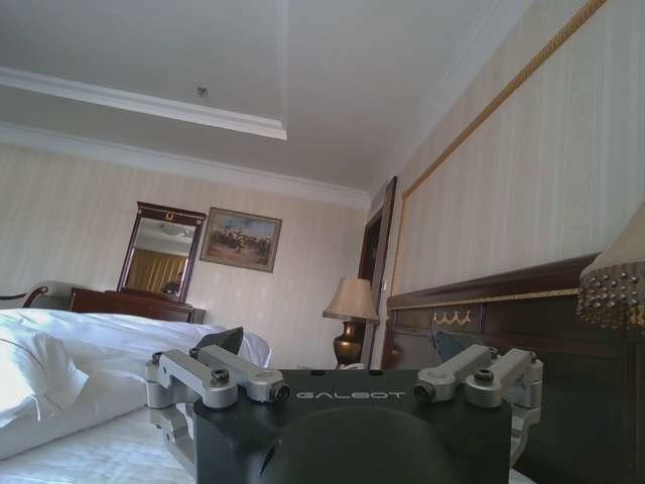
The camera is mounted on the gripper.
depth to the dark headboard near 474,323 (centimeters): 135.3
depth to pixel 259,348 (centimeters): 216.6
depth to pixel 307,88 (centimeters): 264.8
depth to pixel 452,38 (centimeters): 200.0
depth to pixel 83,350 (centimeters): 114.6
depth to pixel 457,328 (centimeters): 147.5
